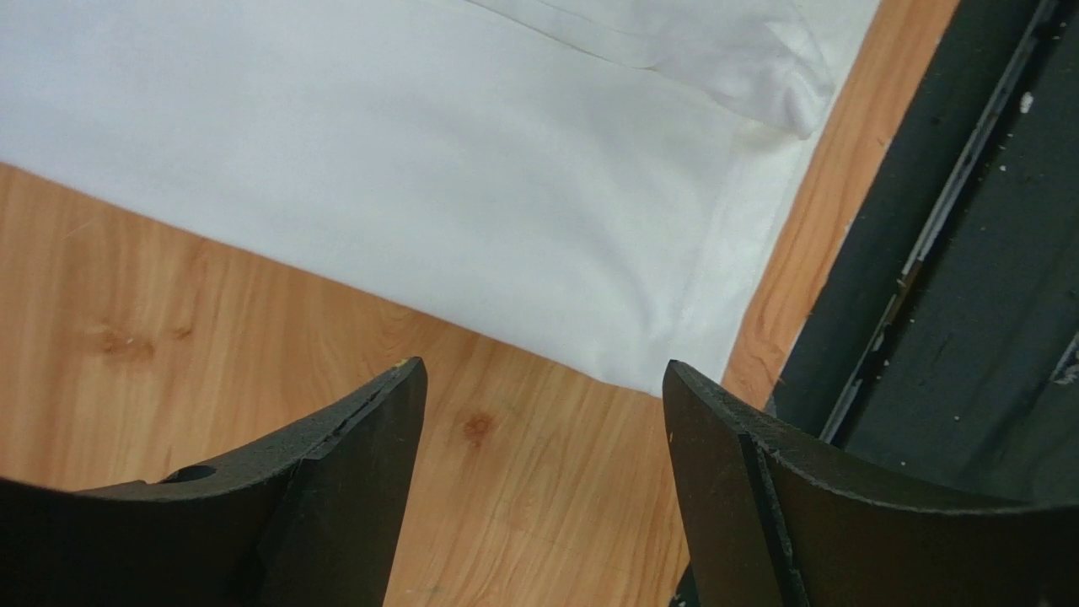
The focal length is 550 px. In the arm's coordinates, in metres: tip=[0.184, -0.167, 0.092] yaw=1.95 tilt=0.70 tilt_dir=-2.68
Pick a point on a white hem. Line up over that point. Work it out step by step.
White hem: pixel (507, 330)
Where the gripper would land: (560, 317)
Error right in the image ≈ -0.022 m
Error up in the image ≈ -0.006 m
Image right, in the arm's axes = (cos(yaw), sin(yaw)) = (cos(1.95), sin(1.95)) = (-0.370, 0.929)
Image up, in the arm's axes = (-sin(yaw), cos(yaw)) = (-0.929, -0.370)
Move = error right × image right + error up × image up = -0.022 × (-0.370, 0.929) + (-0.006) × (-0.929, -0.370) = (0.014, -0.018) m
New position = tip + move = (0.184, -0.167) + (0.014, -0.018) = (0.198, -0.185) m
Length of the move = √(0.014² + (-0.018)²) = 0.023 m
Lined up before the move (within 0.02 m)? 0.023 ≥ 0.02, so no
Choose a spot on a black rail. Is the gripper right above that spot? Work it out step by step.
Black rail: pixel (963, 253)
Where the gripper would land: (560, 317)
Error right in the image ≈ 0.166 m
Error up in the image ≈ 0.031 m
Image right, in the arm's axes = (cos(yaw), sin(yaw)) = (cos(1.95), sin(1.95)) = (-0.370, 0.929)
Image up, in the arm's axes = (-sin(yaw), cos(yaw)) = (-0.929, -0.370)
Move = error right × image right + error up × image up = 0.166 × (-0.370, 0.929) + 0.031 × (-0.929, -0.370) = (-0.090, 0.143) m
New position = tip + move = (0.184, -0.167) + (-0.090, 0.143) = (0.094, -0.024) m
Length of the move = √((-0.090)² + 0.143²) = 0.169 m
Lined up (within 0.02 m)? 0.169 ≥ 0.02, so no
